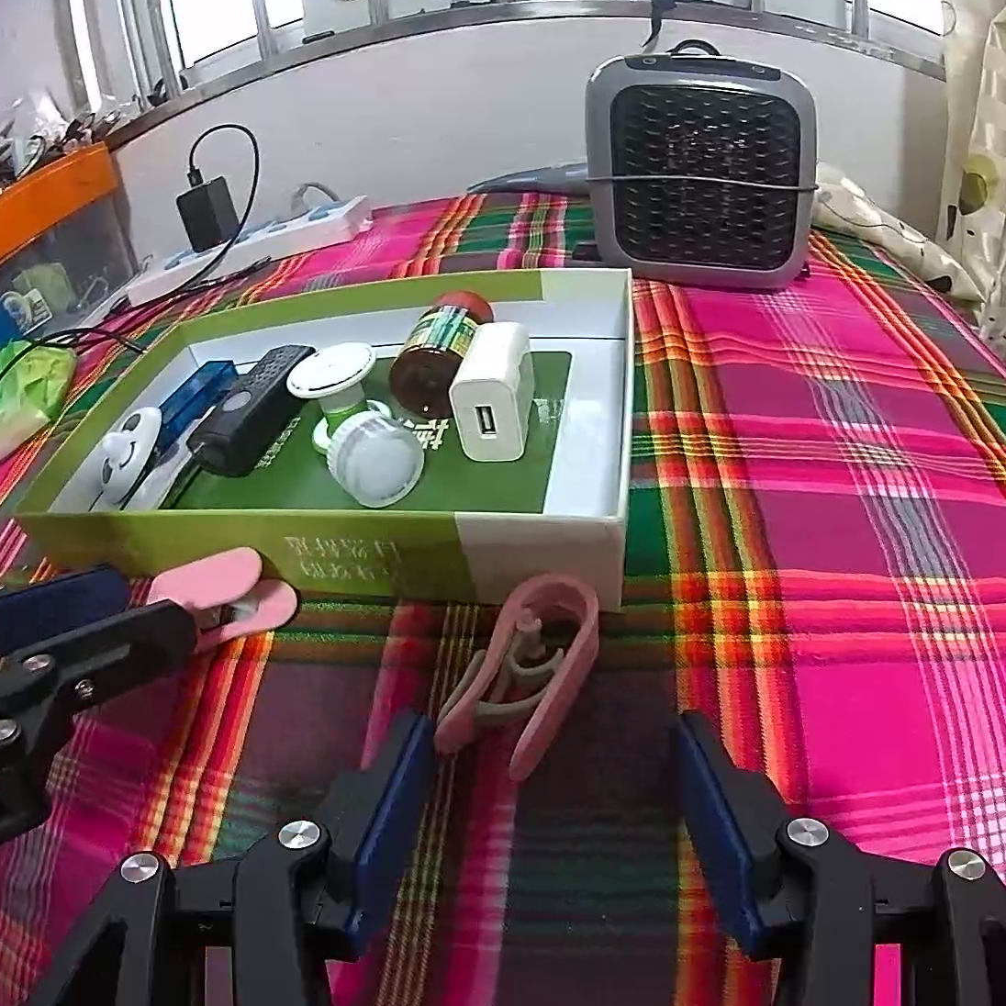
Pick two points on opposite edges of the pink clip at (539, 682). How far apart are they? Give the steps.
Physical size ≈ 2.4 cm
Edges: (480, 650), (574, 701)
Apparent size = √((574 − 480)² + (701 − 650)²) = 107 px
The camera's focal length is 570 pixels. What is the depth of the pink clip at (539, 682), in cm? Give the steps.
Depth = focal length × physical size / apparent size = 570 × 2.4 / 107 = 12.8 cm
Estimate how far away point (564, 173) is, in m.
0.398
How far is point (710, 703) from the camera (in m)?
0.130
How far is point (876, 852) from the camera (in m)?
0.102
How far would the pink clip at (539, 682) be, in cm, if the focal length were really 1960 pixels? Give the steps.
Depth = focal length × physical size / apparent size = 1960 × 2.4 / 107 = 44.0 cm
